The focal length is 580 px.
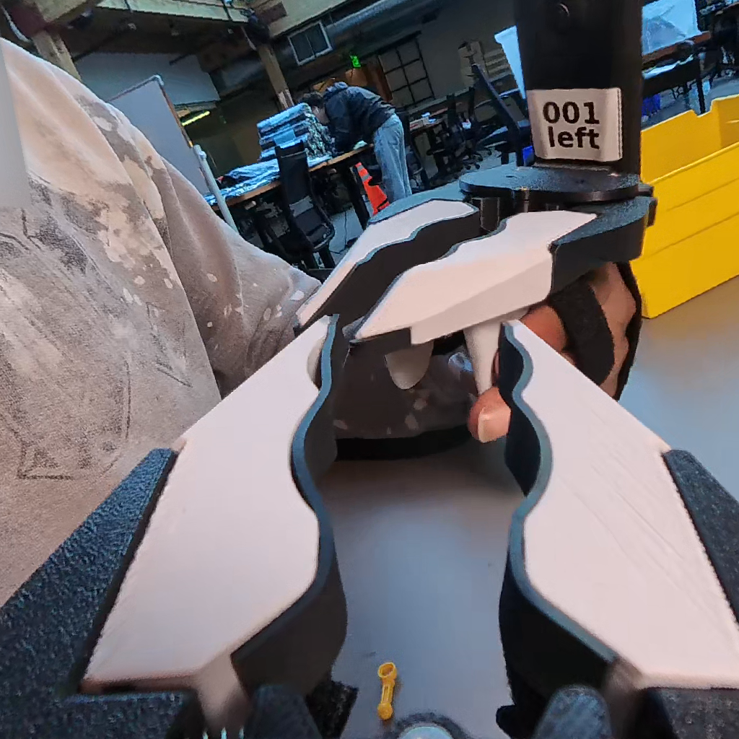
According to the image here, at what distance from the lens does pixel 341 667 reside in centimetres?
25.1

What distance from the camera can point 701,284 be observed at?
1.415 ft

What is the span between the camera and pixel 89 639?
68mm

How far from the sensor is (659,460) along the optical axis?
3.45 inches

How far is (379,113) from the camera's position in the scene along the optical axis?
423.3cm

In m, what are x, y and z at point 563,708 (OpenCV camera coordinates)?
(0.020, 0.035, 0.056)

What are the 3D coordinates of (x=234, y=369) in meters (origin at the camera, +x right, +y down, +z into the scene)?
(-0.094, 0.001, 0.429)

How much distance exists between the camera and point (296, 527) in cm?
8.1

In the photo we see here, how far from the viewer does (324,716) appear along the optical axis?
22.3 centimetres

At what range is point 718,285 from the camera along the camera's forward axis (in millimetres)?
438

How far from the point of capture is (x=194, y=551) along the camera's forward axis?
78mm

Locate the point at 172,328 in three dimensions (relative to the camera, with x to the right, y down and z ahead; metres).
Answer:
(-0.108, -0.022, 0.339)
